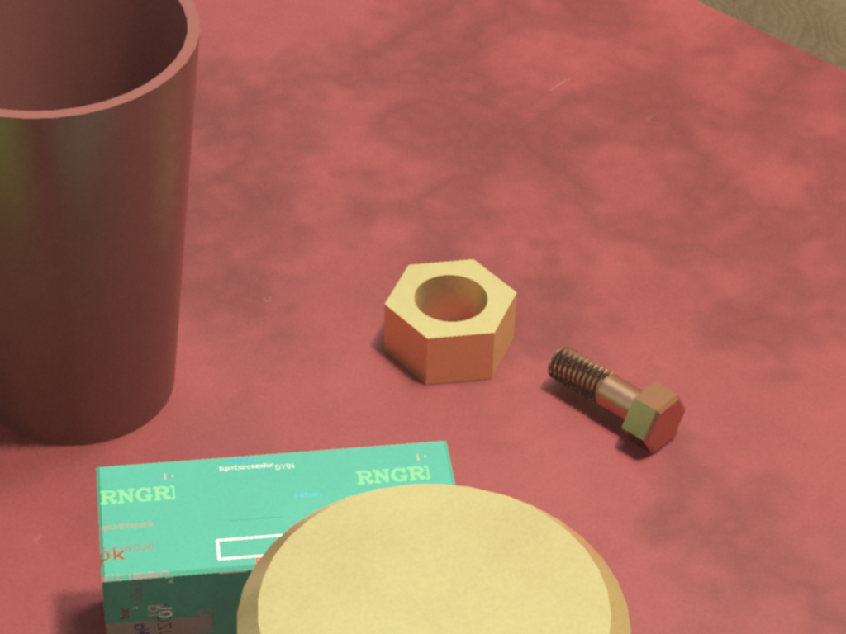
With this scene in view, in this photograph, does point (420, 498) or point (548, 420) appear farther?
point (548, 420)

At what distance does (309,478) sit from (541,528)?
11.3 centimetres

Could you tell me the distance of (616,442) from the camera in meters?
0.64

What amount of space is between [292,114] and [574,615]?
0.34 metres

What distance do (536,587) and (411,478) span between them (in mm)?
117

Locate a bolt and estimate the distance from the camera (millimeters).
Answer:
(621, 398), 641 millimeters

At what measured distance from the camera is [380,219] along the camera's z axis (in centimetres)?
71.7

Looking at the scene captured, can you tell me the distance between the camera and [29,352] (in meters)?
0.61

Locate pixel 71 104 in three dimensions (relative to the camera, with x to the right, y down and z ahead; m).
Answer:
(-0.093, -0.056, 0.635)

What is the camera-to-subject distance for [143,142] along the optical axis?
0.57 m

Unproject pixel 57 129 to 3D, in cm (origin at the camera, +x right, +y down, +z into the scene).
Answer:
(-8.5, -4.4, 55.9)

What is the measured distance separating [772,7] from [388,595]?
0.49 metres

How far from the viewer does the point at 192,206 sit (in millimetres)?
719

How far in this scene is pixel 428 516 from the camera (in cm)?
46.6

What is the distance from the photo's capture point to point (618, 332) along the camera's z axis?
2.228 feet

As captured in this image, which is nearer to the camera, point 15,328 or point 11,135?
point 11,135

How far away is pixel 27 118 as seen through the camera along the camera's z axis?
1.823 feet

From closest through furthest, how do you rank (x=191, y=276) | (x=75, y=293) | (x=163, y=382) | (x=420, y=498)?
(x=420, y=498) < (x=75, y=293) < (x=163, y=382) < (x=191, y=276)
